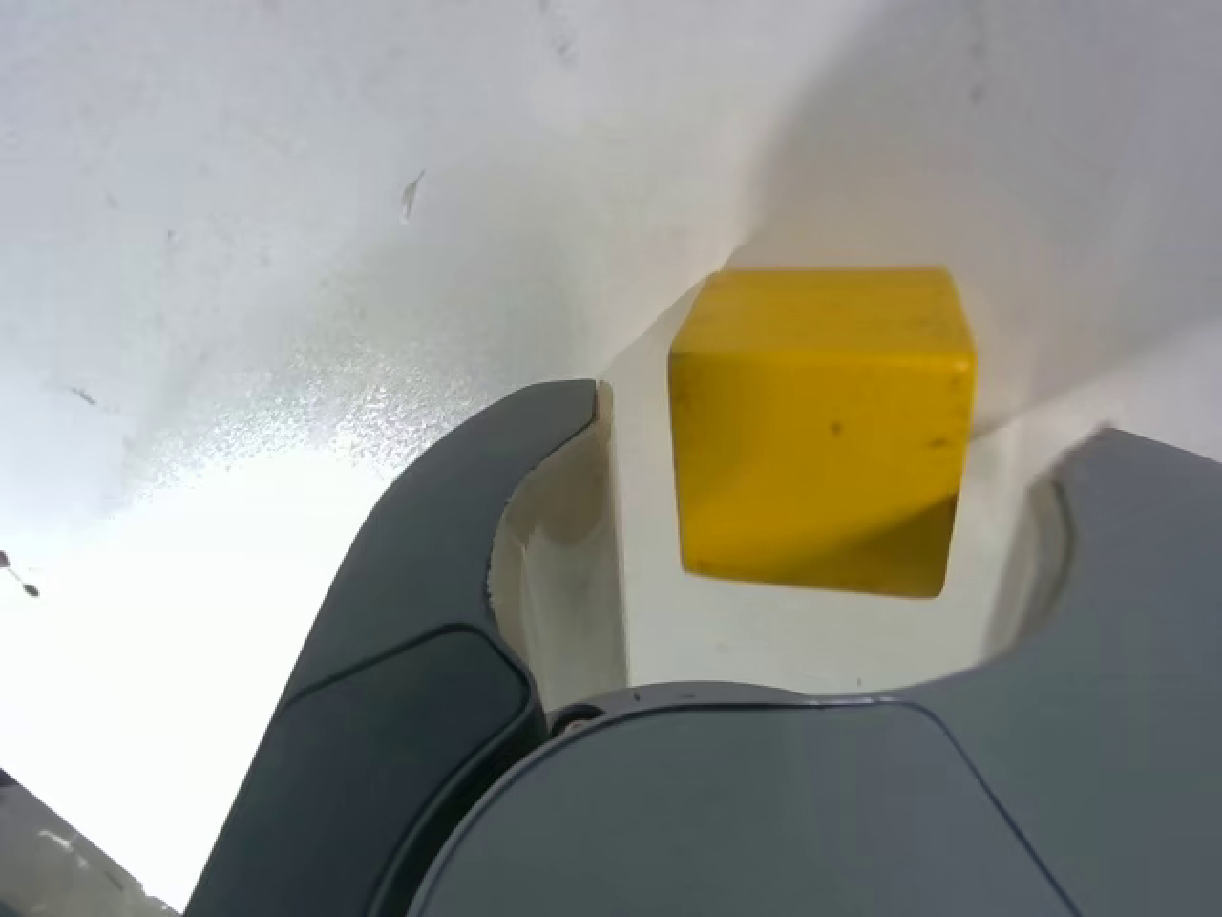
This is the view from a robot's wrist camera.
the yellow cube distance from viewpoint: 0.098 metres
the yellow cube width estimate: 0.038 metres
